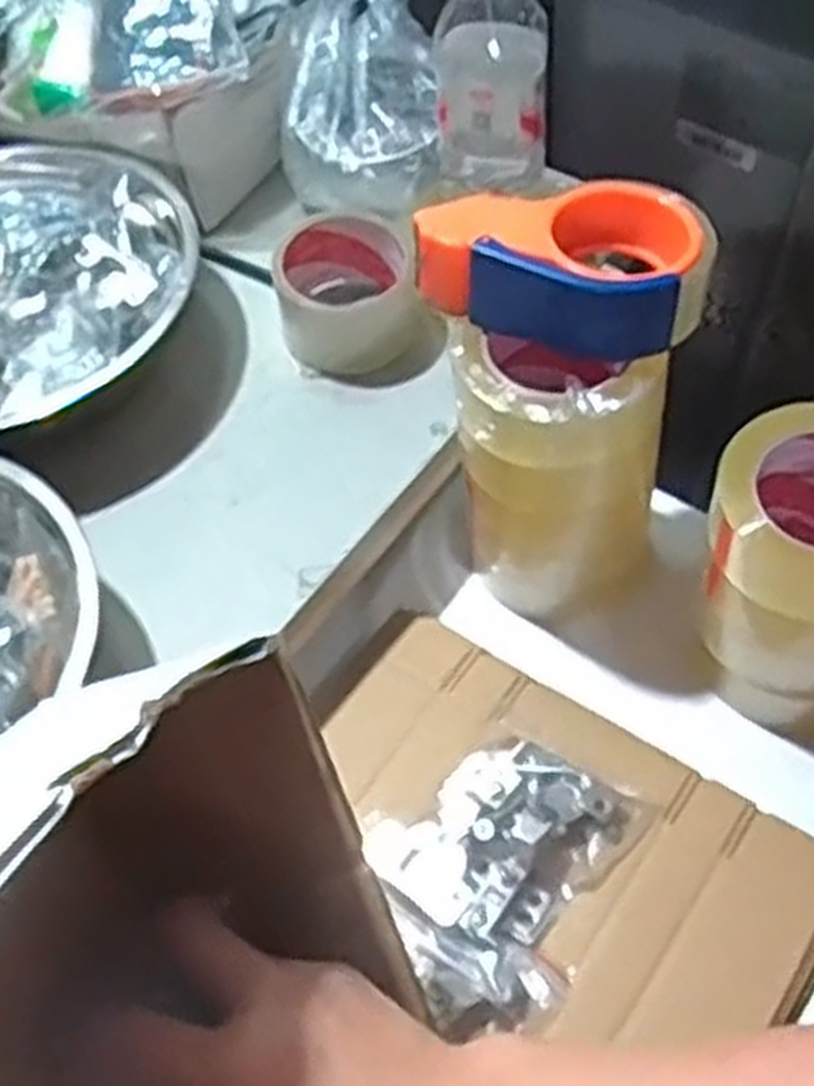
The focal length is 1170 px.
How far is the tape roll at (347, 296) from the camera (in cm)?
75.6
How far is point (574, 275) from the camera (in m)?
0.573
